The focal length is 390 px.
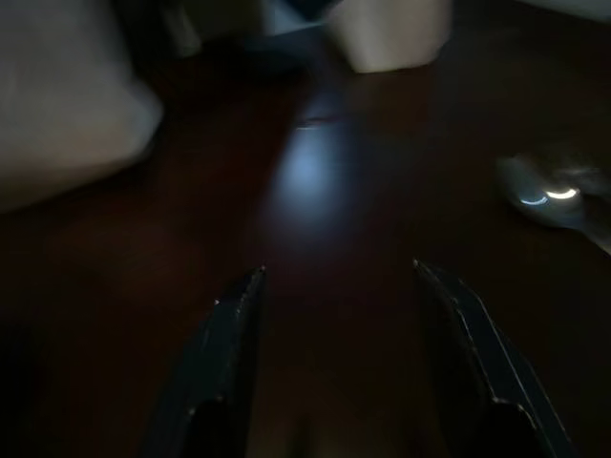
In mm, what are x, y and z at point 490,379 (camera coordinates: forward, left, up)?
(65, -30, -26)

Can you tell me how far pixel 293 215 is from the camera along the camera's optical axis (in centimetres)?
29.1

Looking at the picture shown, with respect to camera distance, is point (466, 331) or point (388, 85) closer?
point (466, 331)

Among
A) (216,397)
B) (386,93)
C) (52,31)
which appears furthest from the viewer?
(386,93)

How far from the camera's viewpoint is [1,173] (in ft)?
0.940

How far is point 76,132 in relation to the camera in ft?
0.934

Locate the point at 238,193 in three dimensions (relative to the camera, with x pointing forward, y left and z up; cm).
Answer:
(31.4, 5.7, 2.7)

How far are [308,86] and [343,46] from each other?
106mm

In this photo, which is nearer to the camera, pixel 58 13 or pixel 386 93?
pixel 58 13

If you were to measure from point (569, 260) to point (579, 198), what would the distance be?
54 mm

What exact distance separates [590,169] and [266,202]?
10.14 inches

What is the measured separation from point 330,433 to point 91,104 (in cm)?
27.0

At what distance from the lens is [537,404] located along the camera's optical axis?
6.2 cm

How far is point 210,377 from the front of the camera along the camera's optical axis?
6.7 centimetres

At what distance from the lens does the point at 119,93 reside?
0.298 m

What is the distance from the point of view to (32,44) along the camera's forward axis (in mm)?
244

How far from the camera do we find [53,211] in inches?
12.21

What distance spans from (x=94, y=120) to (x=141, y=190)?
6.4 cm

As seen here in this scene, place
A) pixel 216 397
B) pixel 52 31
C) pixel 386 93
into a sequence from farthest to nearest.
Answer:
pixel 386 93 → pixel 52 31 → pixel 216 397

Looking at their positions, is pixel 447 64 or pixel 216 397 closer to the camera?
pixel 216 397

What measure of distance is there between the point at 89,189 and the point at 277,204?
164 mm

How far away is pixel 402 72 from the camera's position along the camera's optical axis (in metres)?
0.469

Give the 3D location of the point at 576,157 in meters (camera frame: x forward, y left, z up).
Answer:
(0.320, -0.220, 0.057)
